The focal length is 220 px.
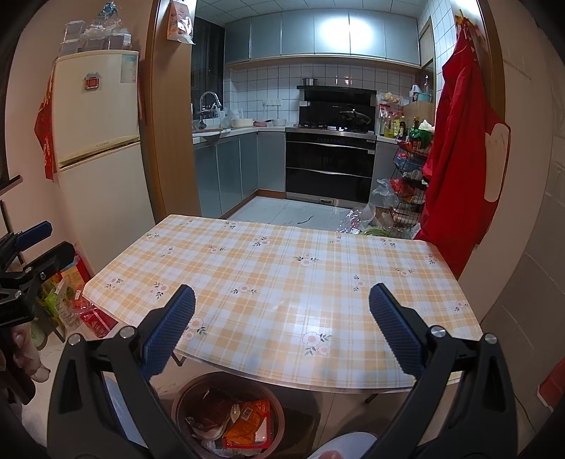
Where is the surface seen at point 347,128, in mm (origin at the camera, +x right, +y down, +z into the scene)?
(678, -1030, 2054)

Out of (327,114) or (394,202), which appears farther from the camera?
(327,114)

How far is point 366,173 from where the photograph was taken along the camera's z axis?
199.6 cm

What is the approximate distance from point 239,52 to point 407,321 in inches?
115.67

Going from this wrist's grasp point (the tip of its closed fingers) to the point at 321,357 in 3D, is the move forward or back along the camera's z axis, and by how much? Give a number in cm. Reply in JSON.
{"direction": "forward", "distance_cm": 24.9}

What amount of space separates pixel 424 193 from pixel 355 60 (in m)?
1.628

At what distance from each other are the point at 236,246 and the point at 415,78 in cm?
258.7

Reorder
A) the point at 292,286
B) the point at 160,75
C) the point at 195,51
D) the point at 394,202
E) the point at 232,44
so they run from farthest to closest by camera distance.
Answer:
the point at 232,44 → the point at 195,51 → the point at 394,202 → the point at 160,75 → the point at 292,286

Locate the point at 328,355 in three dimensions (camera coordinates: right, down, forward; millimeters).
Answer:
(92, 265, 383)

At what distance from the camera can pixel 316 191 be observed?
228.5cm

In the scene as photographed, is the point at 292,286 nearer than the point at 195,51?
Yes

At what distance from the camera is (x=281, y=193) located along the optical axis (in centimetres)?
241.8

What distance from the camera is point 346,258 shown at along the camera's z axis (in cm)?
67.6

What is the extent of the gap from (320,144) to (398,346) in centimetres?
214.7

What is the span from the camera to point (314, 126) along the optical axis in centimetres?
213.4

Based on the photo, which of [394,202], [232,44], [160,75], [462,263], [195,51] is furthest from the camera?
[232,44]

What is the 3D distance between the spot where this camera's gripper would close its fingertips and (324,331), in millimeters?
378

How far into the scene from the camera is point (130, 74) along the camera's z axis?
0.655m

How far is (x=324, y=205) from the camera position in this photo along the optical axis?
228.1 cm

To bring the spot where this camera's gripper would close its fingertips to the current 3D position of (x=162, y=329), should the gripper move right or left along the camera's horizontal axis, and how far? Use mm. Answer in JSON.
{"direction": "left", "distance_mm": 52}

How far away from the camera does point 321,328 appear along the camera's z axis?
1.460ft

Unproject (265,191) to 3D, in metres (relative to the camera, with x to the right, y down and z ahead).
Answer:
(-0.207, -0.396, 2.457)

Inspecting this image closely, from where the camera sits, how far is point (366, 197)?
211.9 centimetres

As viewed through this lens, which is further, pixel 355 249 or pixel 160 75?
pixel 160 75

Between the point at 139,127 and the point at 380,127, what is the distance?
7.342ft

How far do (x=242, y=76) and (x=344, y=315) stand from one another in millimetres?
3048

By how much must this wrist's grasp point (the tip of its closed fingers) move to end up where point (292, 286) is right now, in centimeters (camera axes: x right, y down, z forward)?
(2.5, 12.5, 44.1)
